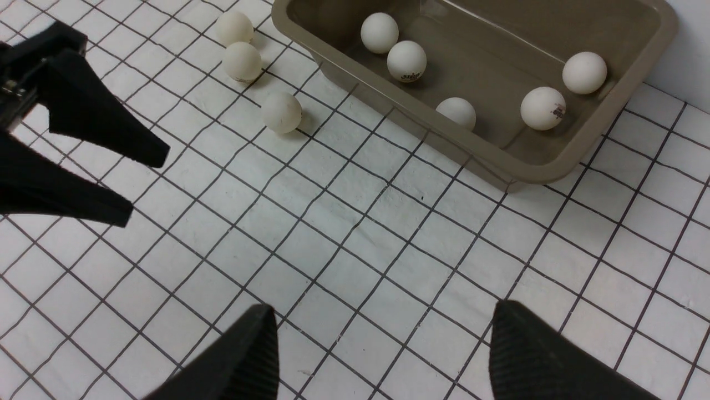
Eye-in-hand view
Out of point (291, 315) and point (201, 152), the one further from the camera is point (201, 152).
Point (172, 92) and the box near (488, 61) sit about 33.8 cm from each other.
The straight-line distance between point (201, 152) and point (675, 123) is 46.6 cm.
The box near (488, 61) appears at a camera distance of 53.5 cm.
